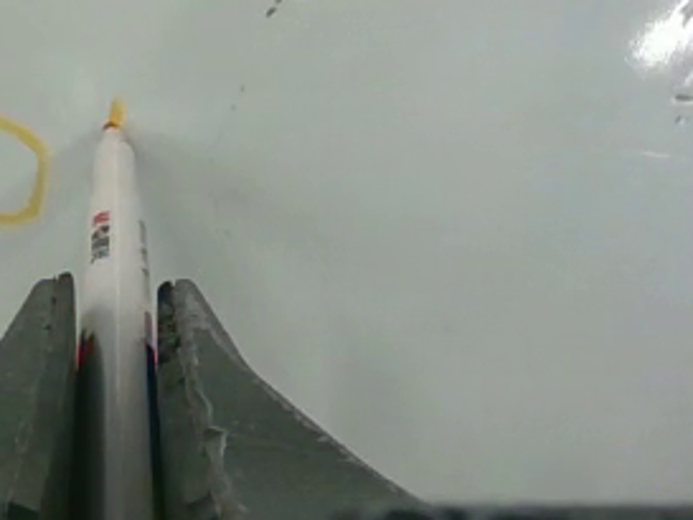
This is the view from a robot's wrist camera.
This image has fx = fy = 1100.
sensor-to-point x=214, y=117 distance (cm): 20.2
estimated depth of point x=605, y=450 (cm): 21.5
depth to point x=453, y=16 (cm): 19.0
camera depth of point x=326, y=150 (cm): 20.1
